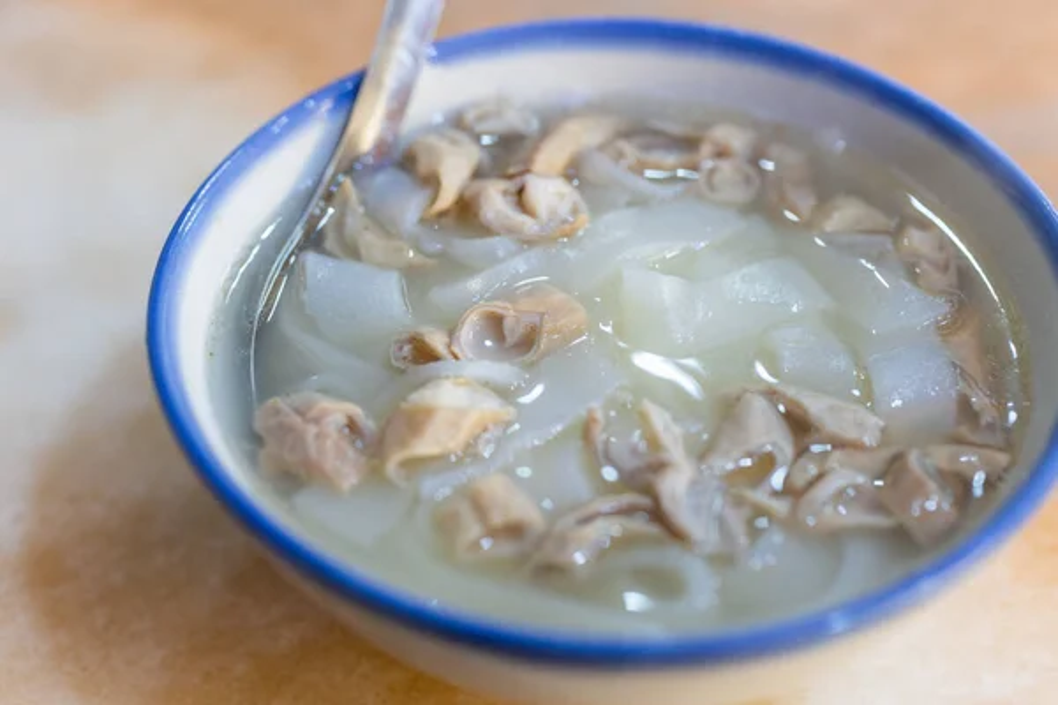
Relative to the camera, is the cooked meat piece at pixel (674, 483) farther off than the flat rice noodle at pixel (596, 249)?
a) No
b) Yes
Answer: a) No
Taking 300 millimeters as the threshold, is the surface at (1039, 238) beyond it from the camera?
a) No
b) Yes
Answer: a) No
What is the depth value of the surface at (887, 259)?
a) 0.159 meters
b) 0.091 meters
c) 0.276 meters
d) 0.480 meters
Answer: c) 0.276 meters
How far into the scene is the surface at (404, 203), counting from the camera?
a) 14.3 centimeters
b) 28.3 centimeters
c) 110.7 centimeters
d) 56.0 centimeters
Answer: b) 28.3 centimeters
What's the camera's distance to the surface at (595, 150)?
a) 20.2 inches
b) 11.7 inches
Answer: b) 11.7 inches
